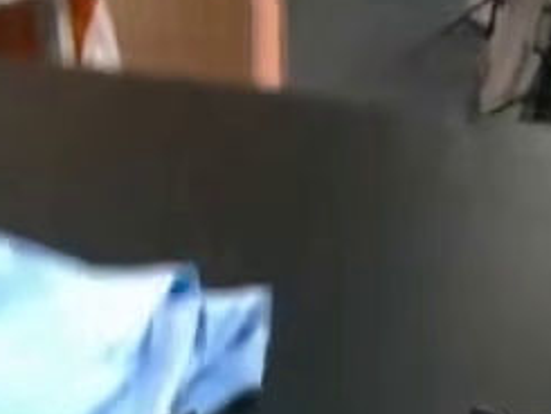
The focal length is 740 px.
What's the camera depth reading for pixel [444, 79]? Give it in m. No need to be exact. 3.08 meters.
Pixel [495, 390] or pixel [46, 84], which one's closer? Pixel [495, 390].
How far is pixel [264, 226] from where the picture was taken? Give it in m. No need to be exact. 0.41 meters.
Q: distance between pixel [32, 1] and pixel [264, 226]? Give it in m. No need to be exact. 0.95 meters.
